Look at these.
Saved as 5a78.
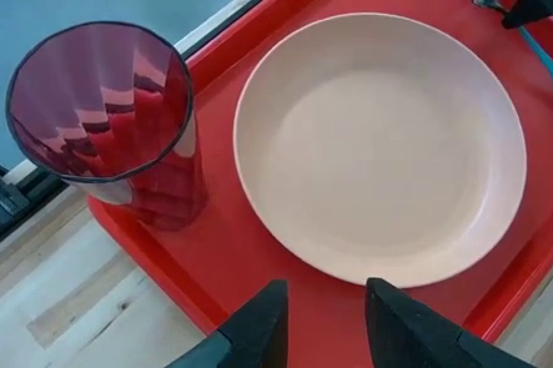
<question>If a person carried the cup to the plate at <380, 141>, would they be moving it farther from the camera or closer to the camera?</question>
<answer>Farther</answer>
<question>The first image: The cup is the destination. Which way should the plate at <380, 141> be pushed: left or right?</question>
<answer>Left</answer>
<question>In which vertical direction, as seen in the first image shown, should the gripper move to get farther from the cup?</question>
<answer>Down</answer>
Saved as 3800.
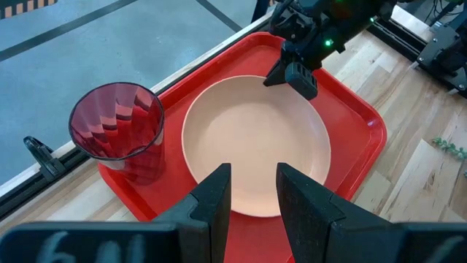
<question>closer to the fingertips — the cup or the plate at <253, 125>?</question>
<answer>The cup</answer>
